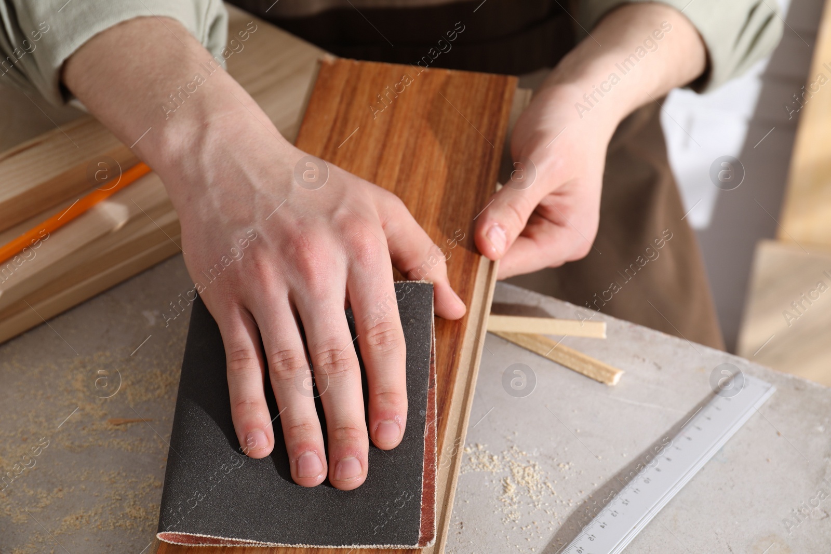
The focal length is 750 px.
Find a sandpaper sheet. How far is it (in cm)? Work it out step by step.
Location: (268, 486)
Endpoints: (165, 476), (434, 441)
Apparent size = sqrt((434 - 165)^2 + (476 - 441)^2) = 271 px
True size ≈ 11.8 cm
Distance from the camera = focal length * true size / apparent size = 750 * 11.8 / 271 = 32.7 cm
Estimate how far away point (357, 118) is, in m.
0.451
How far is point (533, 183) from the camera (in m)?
0.416
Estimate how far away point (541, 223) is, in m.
0.460
